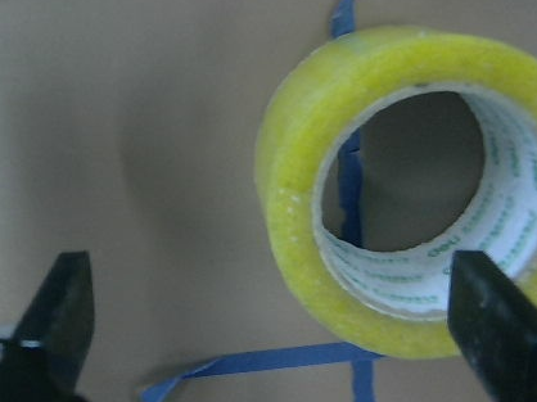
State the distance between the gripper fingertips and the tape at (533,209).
108 mm.
